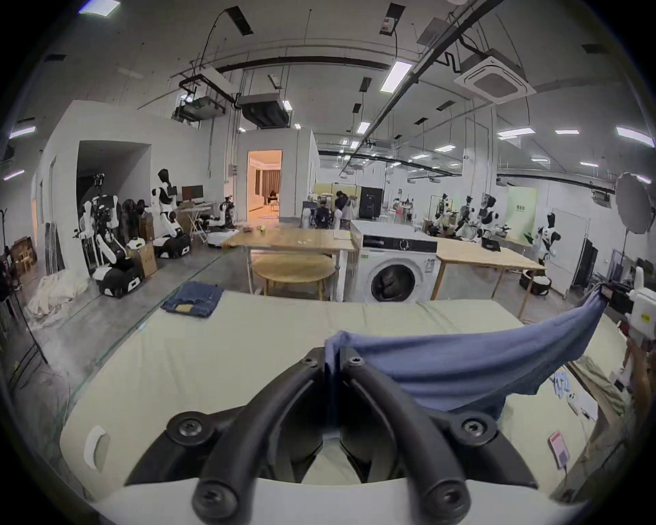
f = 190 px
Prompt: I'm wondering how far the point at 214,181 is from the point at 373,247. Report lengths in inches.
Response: Estimated: 217.1 in.

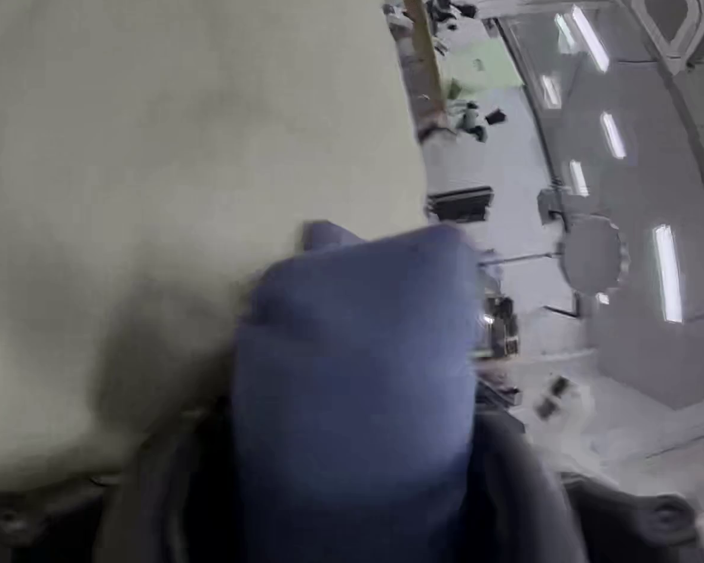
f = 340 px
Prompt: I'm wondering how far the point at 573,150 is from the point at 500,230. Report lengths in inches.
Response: Estimated: 105.1 in.

